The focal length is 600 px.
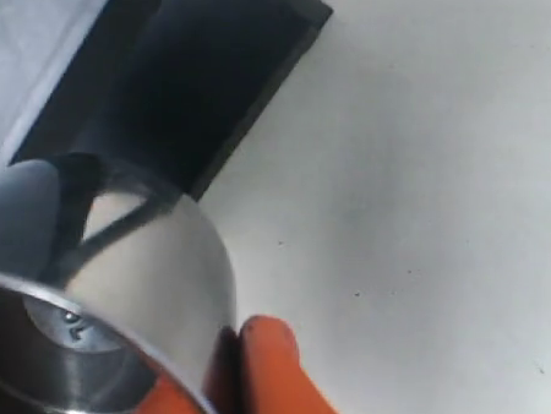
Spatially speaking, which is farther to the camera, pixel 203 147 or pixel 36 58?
pixel 203 147

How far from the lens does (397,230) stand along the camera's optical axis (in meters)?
0.318

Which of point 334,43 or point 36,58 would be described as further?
point 334,43

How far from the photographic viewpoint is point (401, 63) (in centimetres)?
30.9

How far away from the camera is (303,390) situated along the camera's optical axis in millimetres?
89

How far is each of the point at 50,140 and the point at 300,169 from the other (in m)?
0.171

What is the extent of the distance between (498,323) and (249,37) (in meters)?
0.192

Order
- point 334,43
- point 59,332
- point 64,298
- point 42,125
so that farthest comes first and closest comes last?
point 334,43 → point 42,125 → point 59,332 → point 64,298

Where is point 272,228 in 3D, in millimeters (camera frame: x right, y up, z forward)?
(-2, -12, 339)

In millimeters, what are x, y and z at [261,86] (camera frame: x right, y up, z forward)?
(-8, 64, 319)

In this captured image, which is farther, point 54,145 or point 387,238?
point 387,238

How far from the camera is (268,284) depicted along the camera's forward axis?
0.344 meters

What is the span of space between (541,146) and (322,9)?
4.92 inches

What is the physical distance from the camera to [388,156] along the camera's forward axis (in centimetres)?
31.5

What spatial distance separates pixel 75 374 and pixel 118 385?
1.1 cm

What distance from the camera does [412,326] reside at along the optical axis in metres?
0.321

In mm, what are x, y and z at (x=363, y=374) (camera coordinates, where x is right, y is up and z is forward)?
(47, -91, 332)

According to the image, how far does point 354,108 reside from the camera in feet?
1.043

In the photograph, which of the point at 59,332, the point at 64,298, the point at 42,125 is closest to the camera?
the point at 64,298

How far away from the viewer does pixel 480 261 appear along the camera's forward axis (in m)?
0.307

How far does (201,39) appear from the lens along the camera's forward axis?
1.067 ft

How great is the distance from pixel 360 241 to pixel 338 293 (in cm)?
3.1

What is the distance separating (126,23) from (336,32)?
0.558ft
